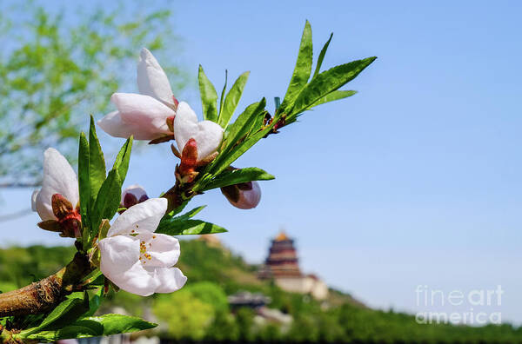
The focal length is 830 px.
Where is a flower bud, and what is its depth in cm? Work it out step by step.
Location: (243, 195)
Endpoints: (221, 192), (260, 195)
Size in the image = sqrt((260 - 221)^2 + (195 - 192)^2) = 39 px
True size: about 1.4 cm
Distance from the camera = focal length * true size / size in the image = 830 * 1.4 / 39 = 29.8 cm
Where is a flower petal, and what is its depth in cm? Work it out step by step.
Location: (56, 183)
Endpoints: (50, 219), (60, 154)
Size in the image = sqrt((60 - 50)^2 + (219 - 154)^2) = 66 px
True size: about 2.2 cm
Distance from the camera = focal length * true size / size in the image = 830 * 2.2 / 66 = 27.7 cm
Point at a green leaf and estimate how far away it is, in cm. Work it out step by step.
Location: (97, 327)
Endpoints: (27, 337), (154, 323)
Size in the image = sqrt((154 - 27)^2 + (337 - 323)^2) = 128 px
True size: about 4.2 cm
Distance from the camera = focal length * true size / size in the image = 830 * 4.2 / 128 = 27.2 cm
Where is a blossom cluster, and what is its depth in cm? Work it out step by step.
Location: (137, 209)
Endpoints: (107, 277), (166, 76)
Size in the image = sqrt((166 - 107)^2 + (277 - 76)^2) = 209 px
True size: about 7.0 cm
Distance from the camera = focal length * true size / size in the image = 830 * 7.0 / 209 = 27.8 cm
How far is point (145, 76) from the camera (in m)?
0.296
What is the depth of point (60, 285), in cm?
26.2
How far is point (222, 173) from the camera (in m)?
0.283
